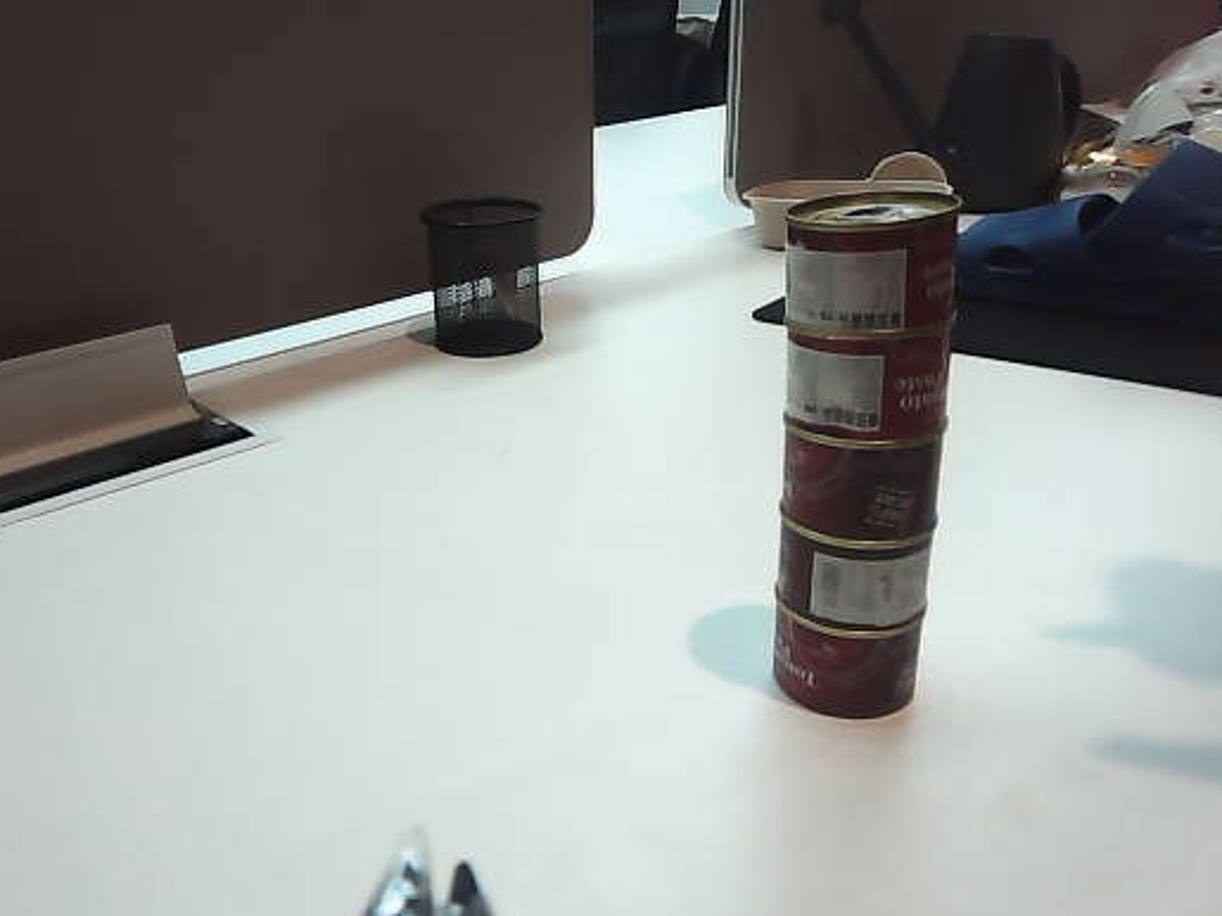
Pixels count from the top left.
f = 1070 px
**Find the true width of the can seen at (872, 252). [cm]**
The can seen at (872, 252): about 4.8 centimeters.

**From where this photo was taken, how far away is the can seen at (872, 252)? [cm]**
32.3 centimeters from the camera.

